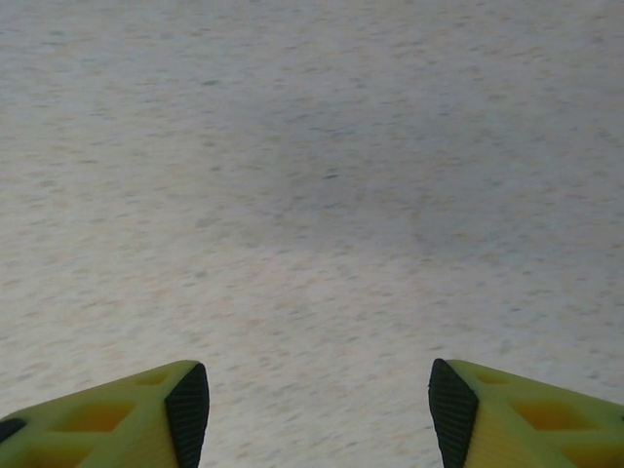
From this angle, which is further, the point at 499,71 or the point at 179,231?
the point at 499,71

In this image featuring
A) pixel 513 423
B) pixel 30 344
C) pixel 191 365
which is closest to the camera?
pixel 513 423

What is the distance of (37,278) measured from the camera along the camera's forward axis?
222 mm

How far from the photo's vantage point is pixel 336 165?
0.819 feet

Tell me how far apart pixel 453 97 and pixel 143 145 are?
0.695ft

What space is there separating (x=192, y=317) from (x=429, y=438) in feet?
0.51

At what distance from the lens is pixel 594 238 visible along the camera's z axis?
0.25 meters

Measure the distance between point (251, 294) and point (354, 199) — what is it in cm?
8.8

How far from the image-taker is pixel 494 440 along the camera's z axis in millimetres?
62

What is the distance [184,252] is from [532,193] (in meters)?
0.23

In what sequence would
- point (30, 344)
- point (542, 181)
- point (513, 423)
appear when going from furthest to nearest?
point (542, 181) > point (30, 344) > point (513, 423)

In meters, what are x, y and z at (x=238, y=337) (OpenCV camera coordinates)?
(-0.044, 0.059, 0.224)

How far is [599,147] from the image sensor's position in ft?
0.87

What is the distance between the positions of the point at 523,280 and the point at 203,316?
201 millimetres

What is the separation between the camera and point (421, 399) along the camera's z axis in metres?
0.23

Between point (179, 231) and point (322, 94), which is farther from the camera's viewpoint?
point (322, 94)

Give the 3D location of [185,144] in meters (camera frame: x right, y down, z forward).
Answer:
(-0.082, -0.060, 0.245)

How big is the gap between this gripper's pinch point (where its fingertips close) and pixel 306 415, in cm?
14.2

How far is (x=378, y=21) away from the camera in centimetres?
27.4

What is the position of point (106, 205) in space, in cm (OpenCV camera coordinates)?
(-12.7, -2.0, 23.4)

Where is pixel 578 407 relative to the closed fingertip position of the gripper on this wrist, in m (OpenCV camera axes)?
(0.044, -0.006, -0.028)

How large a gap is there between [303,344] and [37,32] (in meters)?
0.27

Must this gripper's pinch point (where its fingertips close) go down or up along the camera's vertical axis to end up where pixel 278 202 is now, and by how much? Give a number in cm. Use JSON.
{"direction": "up", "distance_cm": 5.7}

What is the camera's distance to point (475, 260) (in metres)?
0.24

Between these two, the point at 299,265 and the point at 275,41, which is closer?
the point at 299,265

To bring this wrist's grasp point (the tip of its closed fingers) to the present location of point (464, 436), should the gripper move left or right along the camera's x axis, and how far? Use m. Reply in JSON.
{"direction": "right", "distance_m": 0.028}

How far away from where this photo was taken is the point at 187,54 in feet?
0.84
